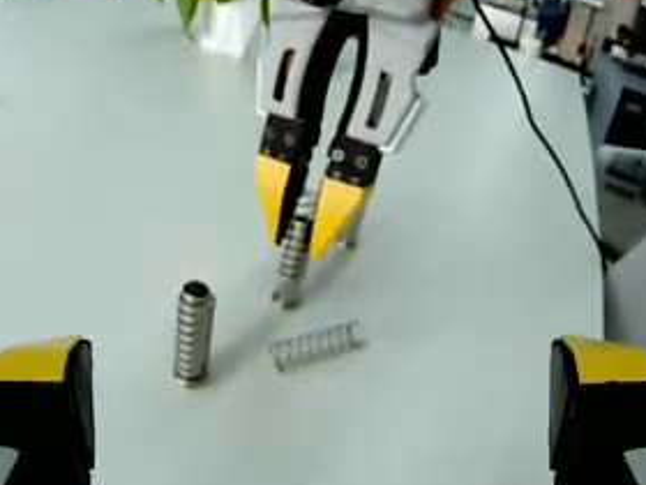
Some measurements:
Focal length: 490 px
what depth is the loose spring at (x=319, y=342) at
Report lengths in centimeters.
26.7 cm
Which has more distance from the camera: pixel (x=63, y=130) or pixel (x=344, y=15)?
pixel (x=63, y=130)
which is nearer, pixel (x=637, y=379) or pixel (x=158, y=273)
pixel (x=637, y=379)
Depth of pixel (x=324, y=5) from the viewer in centimeters?
17.3 cm
How far from the camera would you say pixel (x=42, y=197) is in centimeters?
30.9 cm
Compute the depth of pixel (x=176, y=359) in camera coordinates. Report lengths in centimeters.
21.6 cm
Find the real distance, not the image one, between pixel (x=324, y=5) and pixel (x=42, y=197). Report lengths in centimeters.
25.1 cm
